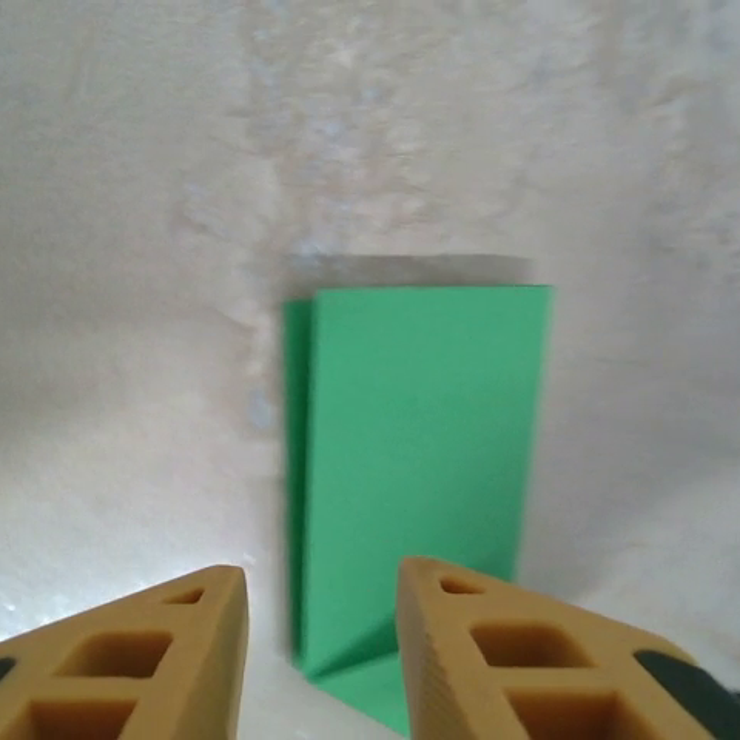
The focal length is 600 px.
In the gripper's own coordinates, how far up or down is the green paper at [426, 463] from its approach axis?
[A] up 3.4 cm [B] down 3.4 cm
B
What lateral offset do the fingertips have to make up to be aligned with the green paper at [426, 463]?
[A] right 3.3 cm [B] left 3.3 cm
A
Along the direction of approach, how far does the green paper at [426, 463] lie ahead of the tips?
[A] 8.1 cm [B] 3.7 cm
A
